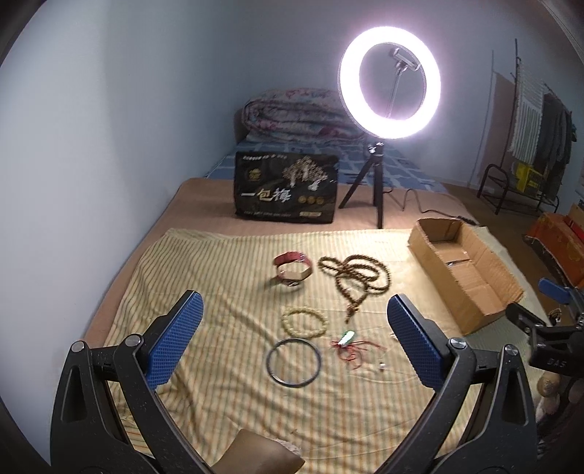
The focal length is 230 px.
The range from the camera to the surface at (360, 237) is 0.473 m.
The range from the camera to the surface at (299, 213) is 0.509 m.
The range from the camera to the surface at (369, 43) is 0.302 m.
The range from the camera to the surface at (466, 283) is 0.348 m.
